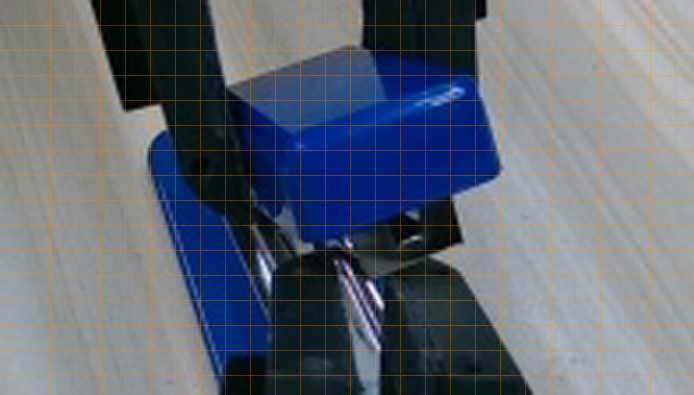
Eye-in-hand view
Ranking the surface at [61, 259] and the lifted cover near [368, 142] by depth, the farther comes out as the surface at [61, 259].
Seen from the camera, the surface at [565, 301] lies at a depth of 20.0 cm.
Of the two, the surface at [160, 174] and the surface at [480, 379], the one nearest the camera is the surface at [480, 379].
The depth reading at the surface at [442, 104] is 7.0 cm.
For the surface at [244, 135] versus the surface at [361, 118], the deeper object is the surface at [244, 135].
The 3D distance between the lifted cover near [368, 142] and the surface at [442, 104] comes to 0.7 cm.
